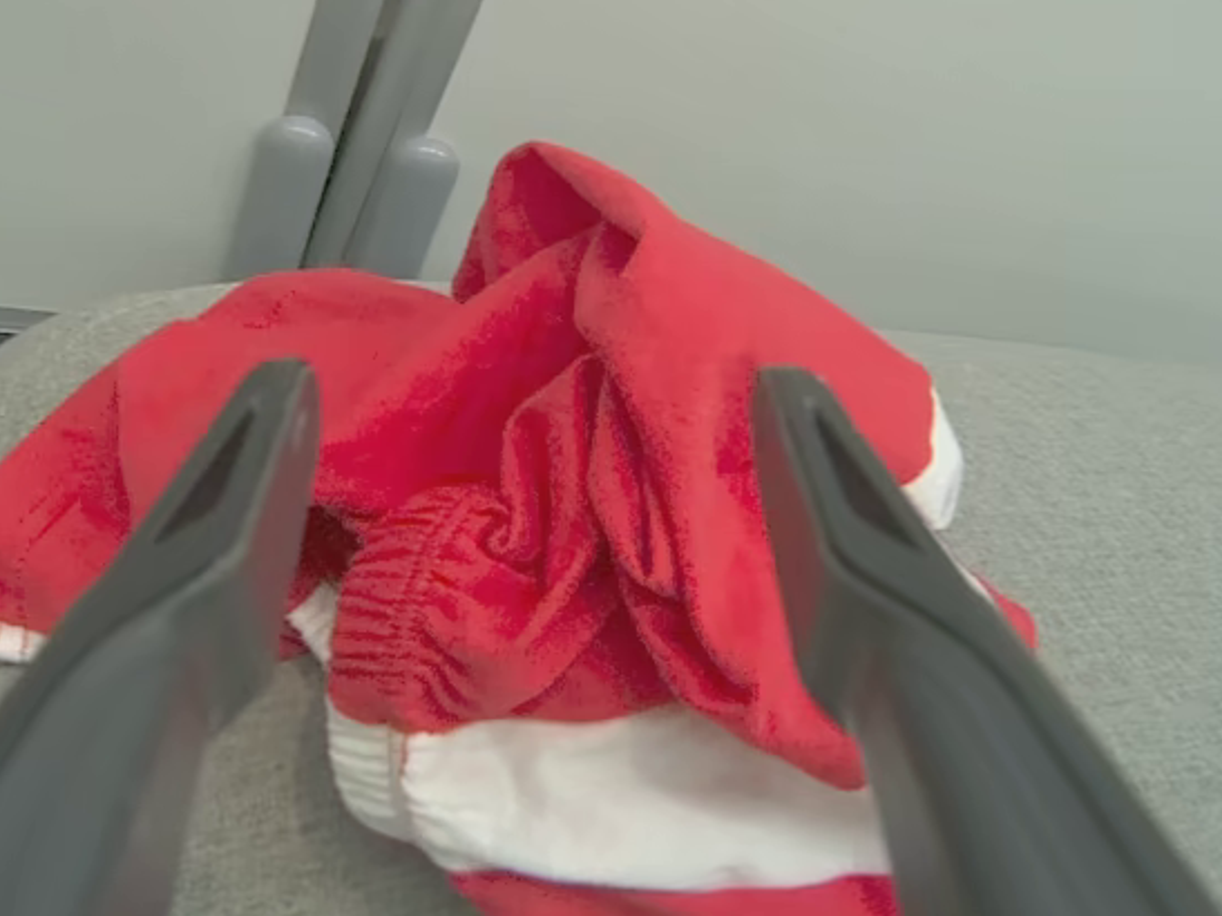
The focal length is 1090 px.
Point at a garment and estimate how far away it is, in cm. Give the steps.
Location: (577, 729)
Edges: (382, 829), (687, 225)
Size in pixels = sqrt((687 - 382)^2 + (829 - 225)^2) = 677 px
Real size ≈ 10.7 cm
Distance from the camera = focal length * real size / size in pixels = 1090 * 10.7 / 677 = 17.2 cm
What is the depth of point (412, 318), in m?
0.225
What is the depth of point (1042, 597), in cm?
29.3
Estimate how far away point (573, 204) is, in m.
0.219
